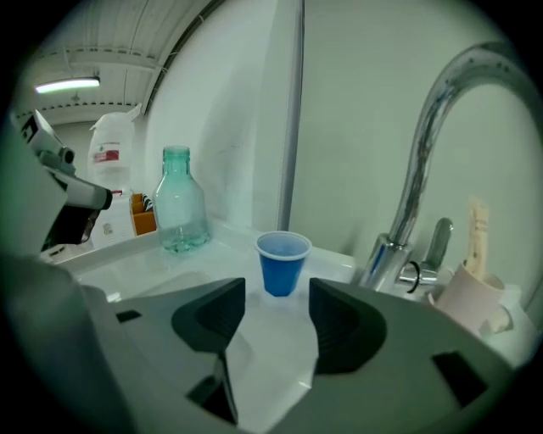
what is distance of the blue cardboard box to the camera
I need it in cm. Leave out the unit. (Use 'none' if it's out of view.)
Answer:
none
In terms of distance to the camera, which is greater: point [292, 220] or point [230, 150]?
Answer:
point [292, 220]
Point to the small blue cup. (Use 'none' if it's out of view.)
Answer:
[282, 264]
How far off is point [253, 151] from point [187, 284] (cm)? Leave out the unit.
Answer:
29.1
